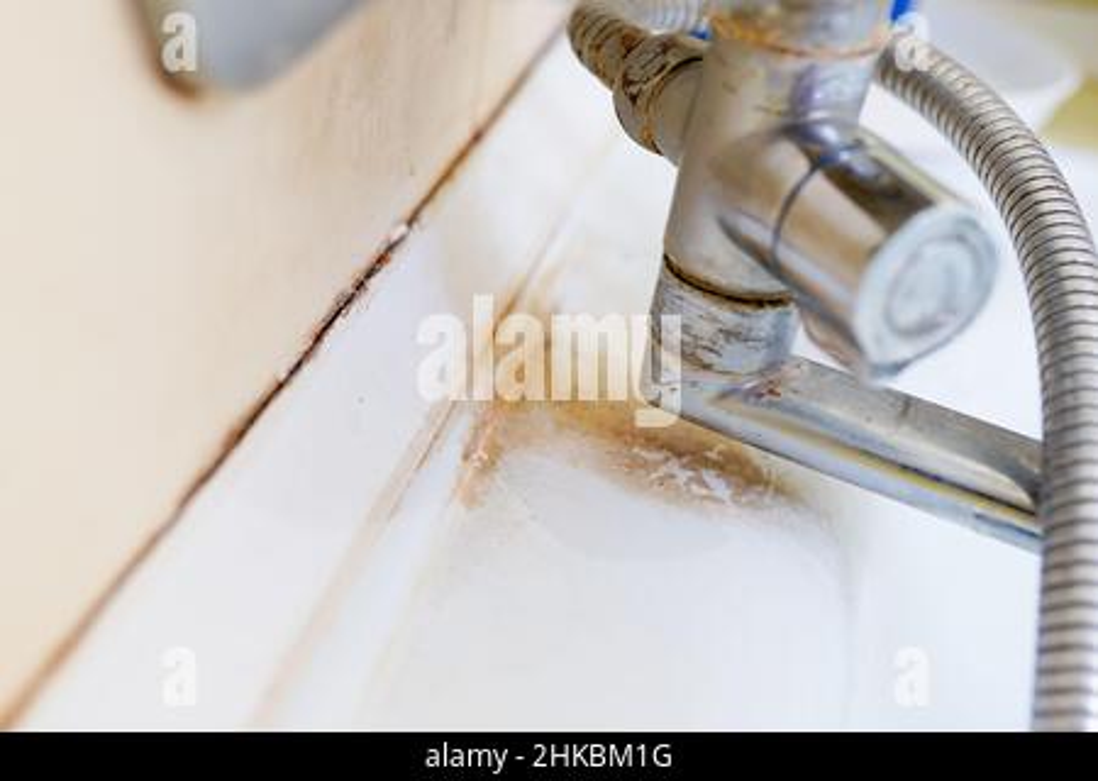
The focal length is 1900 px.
Point (250, 115): less than 460 millimeters from camera? Answer yes or no.

yes

How far does the hose connector nut seen at (652, 89) lie from the point of view of this shot? Use millimetres. Roughly is fine. Digits only.

382

how far away is point (281, 367) from the camera in this shot
Use millimetres. Roughly is fine. Digits only.

380

